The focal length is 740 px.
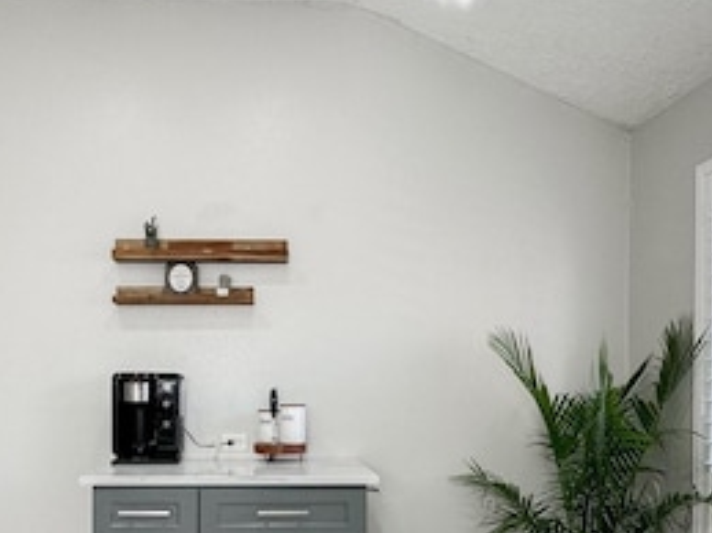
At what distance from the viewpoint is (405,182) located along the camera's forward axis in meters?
3.50

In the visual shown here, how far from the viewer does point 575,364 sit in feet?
11.3

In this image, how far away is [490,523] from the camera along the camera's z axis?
3256 mm

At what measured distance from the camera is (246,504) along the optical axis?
102 inches

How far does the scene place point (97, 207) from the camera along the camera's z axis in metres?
3.32

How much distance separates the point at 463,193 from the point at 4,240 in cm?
207

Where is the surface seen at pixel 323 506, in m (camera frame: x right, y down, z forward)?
(-0.12, 0.90, 2.63)

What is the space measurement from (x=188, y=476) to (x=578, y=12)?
2.26 metres

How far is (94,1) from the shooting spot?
3490 millimetres

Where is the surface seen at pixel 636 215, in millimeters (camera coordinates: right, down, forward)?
(1270, -192, 3540)

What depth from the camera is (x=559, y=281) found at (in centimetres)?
349

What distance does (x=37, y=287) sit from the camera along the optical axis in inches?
127

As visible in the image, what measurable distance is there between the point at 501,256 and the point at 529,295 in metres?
0.22

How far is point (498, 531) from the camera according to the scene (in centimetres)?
299

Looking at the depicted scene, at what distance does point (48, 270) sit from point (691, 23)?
8.84 ft

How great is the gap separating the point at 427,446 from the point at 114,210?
176 centimetres

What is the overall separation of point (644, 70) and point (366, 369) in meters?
1.64

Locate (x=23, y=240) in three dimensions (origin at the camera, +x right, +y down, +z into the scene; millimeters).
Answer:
(-1476, -93, 3268)
